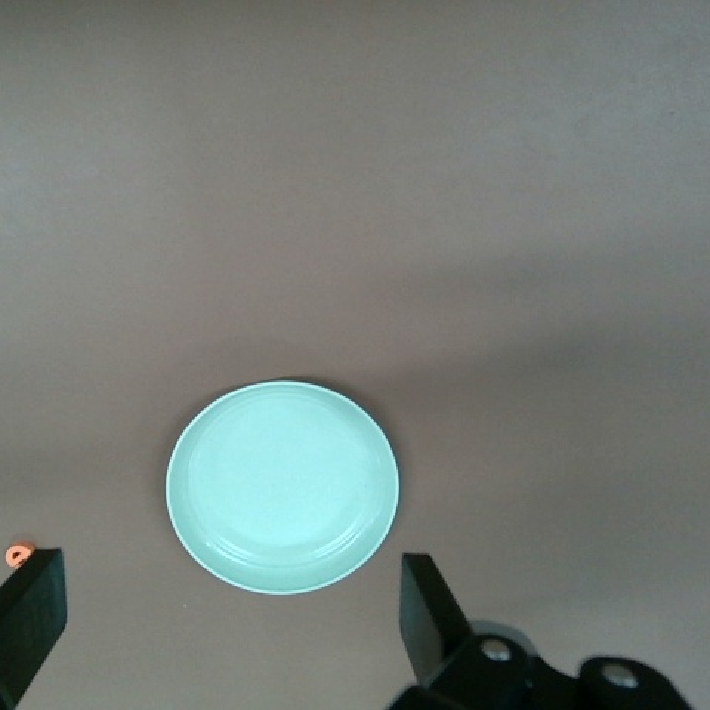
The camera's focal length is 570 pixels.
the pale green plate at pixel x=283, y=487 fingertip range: 35.2 centimeters.
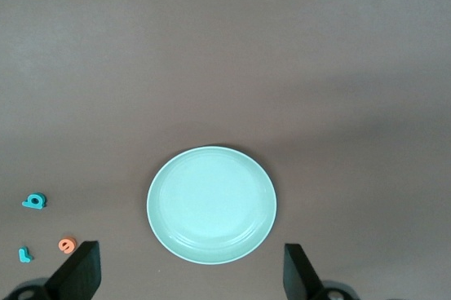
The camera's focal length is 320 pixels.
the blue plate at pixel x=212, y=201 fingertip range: 34.4 centimeters.
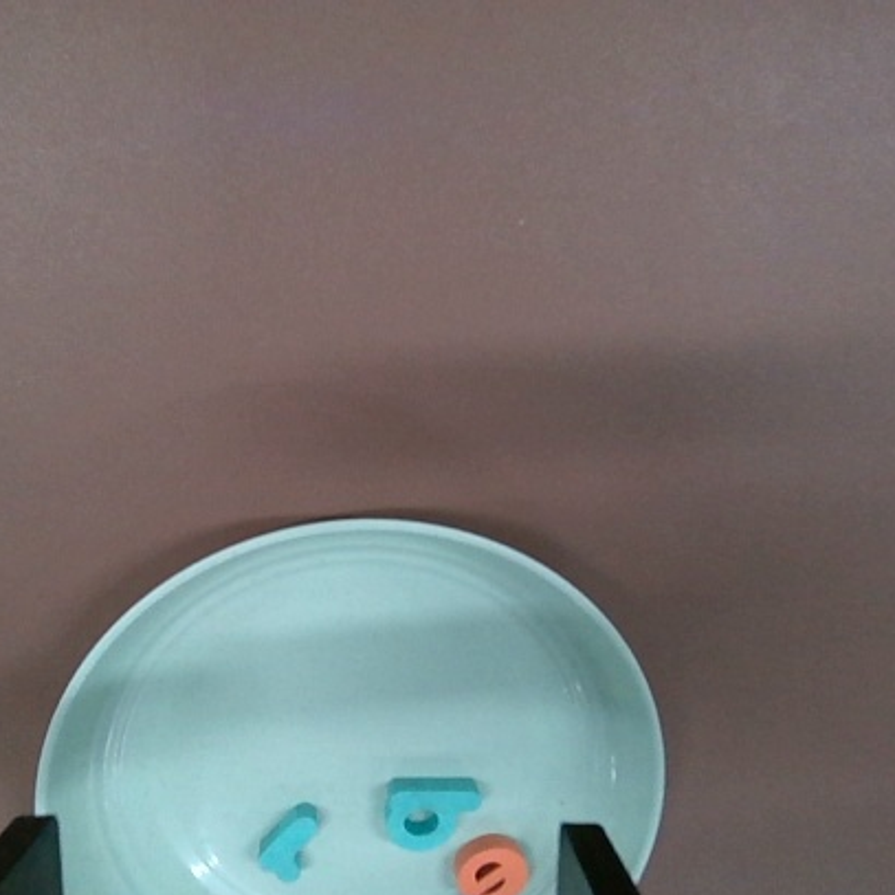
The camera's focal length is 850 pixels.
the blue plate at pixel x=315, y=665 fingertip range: 11.4 centimeters.
